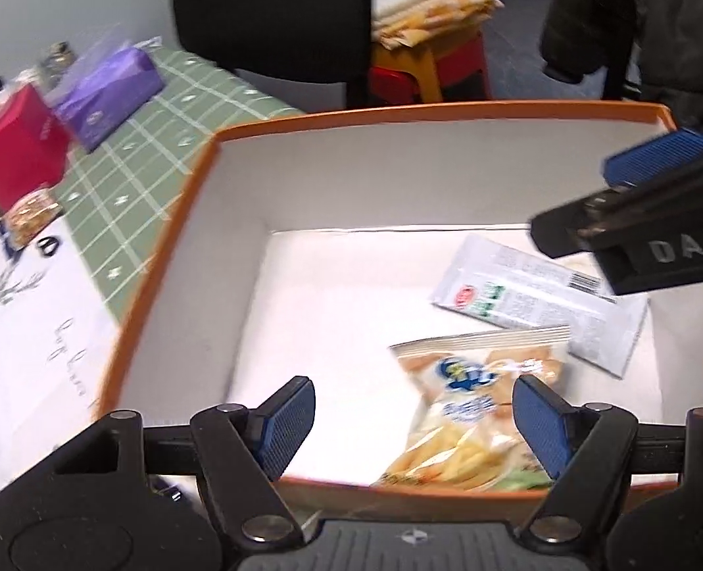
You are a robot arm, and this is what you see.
So which is further, point (8, 282) or point (333, 212)? -> point (8, 282)
Range to point (162, 248)? -> 27 cm
For point (623, 77) and point (369, 488), which is farther from the camera? -> point (623, 77)
How far into the scene is point (0, 354), counting from the camera? -> 44 cm
Tell me the distance from the viewpoint to point (496, 378). -> 24 cm
What's the spatial distance between point (369, 488) and point (496, 378)? -> 10 cm
